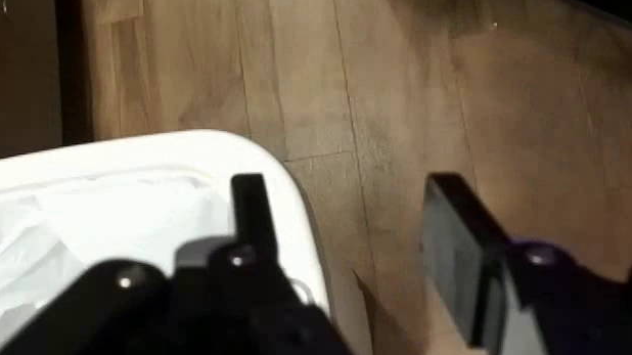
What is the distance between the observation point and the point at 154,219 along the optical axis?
0.497 m

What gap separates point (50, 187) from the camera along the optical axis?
517 mm

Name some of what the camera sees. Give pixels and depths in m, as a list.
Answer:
- floor (200, 20): 1.159 m

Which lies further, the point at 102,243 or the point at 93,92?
the point at 93,92

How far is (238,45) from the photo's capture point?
1.142 m

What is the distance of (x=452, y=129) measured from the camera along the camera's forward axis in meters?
1.066

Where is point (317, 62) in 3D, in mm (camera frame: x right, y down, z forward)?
(1, -170, 1116)

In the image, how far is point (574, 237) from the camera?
1.017 metres

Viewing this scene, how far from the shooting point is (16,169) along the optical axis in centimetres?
53.3

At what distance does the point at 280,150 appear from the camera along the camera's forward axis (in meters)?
1.102

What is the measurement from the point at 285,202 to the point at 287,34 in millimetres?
679

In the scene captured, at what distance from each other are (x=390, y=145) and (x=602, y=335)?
0.977m

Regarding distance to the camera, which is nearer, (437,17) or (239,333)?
(239,333)

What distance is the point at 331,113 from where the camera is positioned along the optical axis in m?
1.100

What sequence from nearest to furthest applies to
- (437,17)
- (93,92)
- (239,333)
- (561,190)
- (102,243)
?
(239,333), (102,243), (561,190), (437,17), (93,92)

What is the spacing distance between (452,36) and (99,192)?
0.704 m

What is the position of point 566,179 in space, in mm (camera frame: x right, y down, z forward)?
(321, 2, 1031)

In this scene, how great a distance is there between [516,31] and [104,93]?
62.1 centimetres
